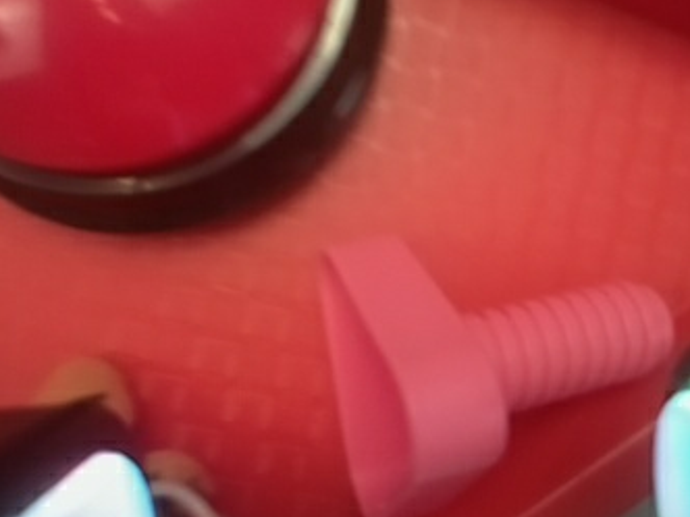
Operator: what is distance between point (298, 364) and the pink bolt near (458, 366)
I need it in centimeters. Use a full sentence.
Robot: A string stretched from point (298, 364) to the pink bolt near (458, 366) would measure 4.8 centimeters.
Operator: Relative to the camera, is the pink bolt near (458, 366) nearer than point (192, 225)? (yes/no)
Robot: Yes
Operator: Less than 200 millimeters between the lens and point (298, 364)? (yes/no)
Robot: Yes
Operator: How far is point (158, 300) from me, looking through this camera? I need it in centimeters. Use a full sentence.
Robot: The distance between the lens and point (158, 300) is 12.9 centimeters.
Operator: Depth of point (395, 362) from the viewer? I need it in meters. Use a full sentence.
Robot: The distance from the camera to point (395, 362) is 0.088 meters.
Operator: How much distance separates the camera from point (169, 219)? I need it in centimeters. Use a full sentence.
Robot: The camera is separated from point (169, 219) by 11.6 centimeters.
